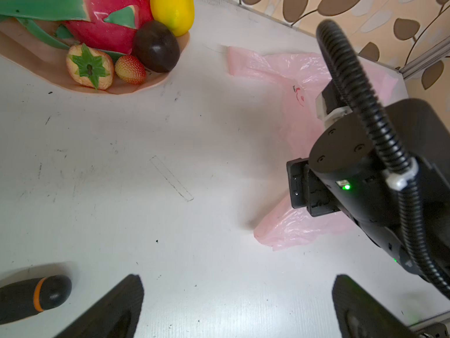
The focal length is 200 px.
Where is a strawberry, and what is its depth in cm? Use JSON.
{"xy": [129, 68], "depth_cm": 27.5}
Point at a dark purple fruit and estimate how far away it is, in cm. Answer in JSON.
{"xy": [155, 41], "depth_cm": 26.2}
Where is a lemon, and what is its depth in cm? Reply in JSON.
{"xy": [174, 12], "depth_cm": 27.2}
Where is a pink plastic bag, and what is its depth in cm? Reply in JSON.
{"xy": [298, 72], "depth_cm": 49.9}
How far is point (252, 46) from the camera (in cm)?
45.9
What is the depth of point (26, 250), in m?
0.233
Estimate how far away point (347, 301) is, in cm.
8.3
